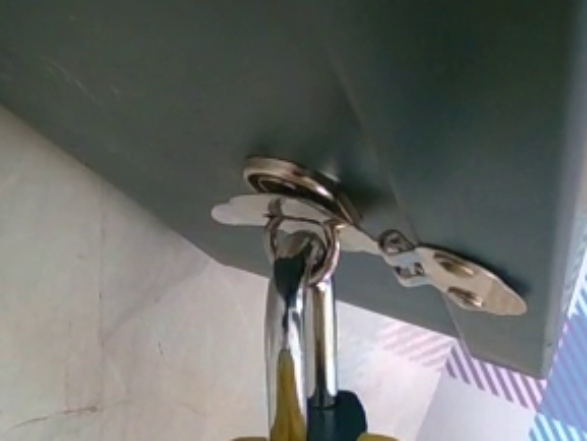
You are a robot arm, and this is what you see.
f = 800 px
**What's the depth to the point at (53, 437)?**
161 mm

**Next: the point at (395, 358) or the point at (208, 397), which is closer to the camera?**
the point at (208, 397)

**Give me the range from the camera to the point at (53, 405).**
157 mm

